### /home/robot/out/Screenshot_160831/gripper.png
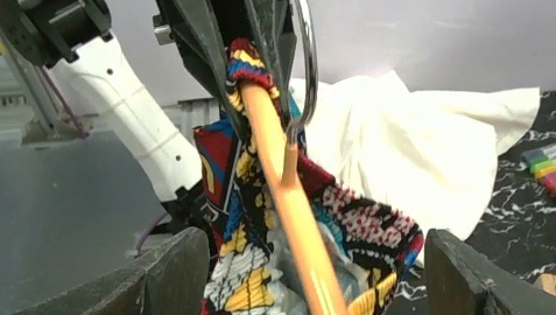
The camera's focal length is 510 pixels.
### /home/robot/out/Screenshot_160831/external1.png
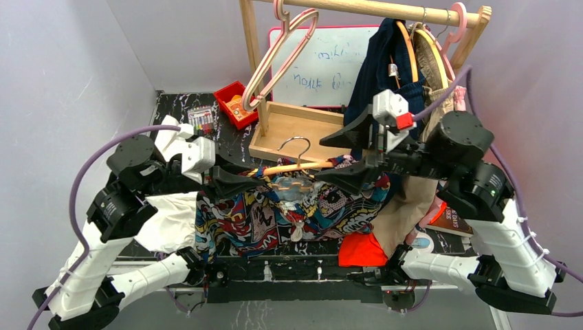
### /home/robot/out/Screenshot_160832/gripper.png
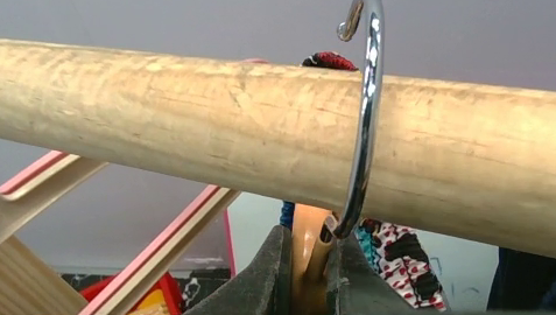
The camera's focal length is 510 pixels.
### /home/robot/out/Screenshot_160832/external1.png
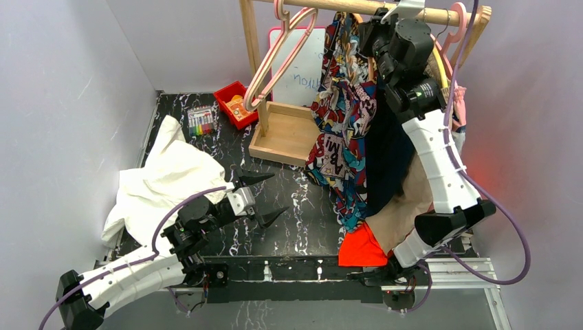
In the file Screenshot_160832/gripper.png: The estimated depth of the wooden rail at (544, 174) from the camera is 7 cm.
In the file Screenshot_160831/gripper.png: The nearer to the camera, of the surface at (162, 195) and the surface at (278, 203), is the surface at (278, 203).
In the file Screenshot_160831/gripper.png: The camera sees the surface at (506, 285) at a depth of 9 cm.
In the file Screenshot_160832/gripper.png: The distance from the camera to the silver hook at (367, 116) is 8 cm.
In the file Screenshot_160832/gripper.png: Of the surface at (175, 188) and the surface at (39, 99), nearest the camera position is the surface at (39, 99).
